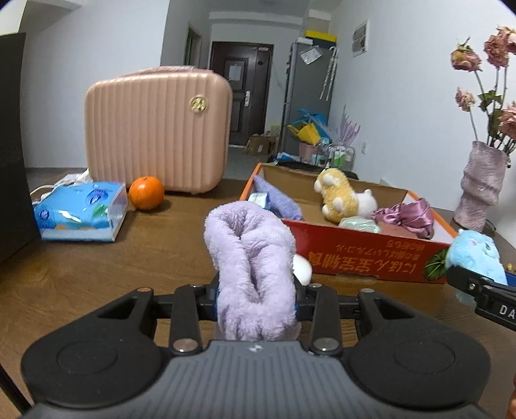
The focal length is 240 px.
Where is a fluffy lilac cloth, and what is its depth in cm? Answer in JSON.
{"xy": [255, 267], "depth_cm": 12.1}
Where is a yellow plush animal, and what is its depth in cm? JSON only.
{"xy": [339, 197], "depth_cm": 39.1}
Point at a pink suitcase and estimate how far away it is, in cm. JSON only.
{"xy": [158, 132], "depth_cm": 39.4}
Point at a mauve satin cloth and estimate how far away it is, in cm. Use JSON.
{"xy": [410, 216], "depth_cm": 33.8}
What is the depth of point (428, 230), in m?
0.328
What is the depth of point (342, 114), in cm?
225.8
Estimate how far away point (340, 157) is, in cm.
183.4
